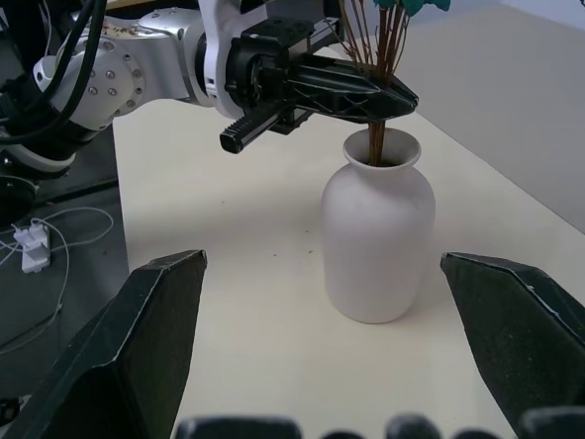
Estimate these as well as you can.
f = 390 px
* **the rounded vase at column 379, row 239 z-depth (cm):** 25
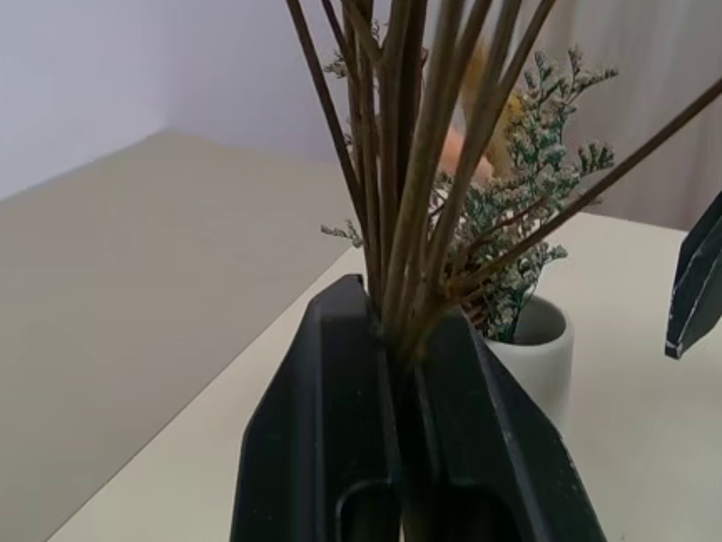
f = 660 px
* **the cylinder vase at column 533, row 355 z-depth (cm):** 29
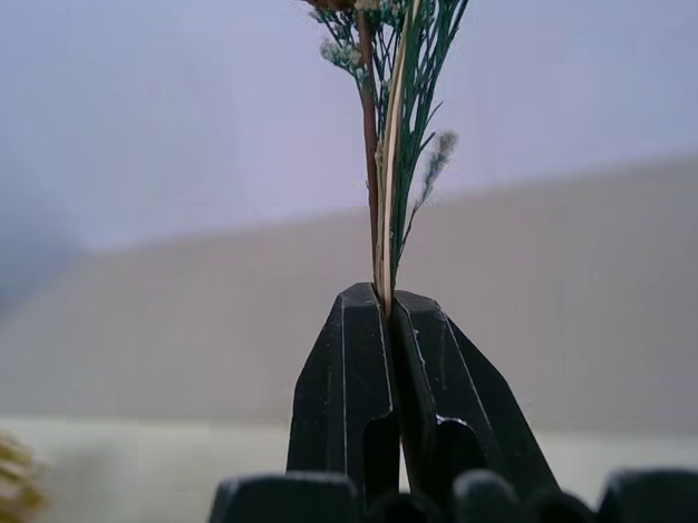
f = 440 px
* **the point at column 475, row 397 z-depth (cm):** 6
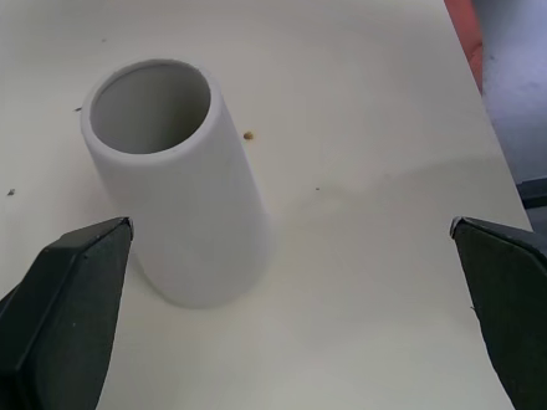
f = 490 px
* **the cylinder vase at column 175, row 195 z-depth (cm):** 20
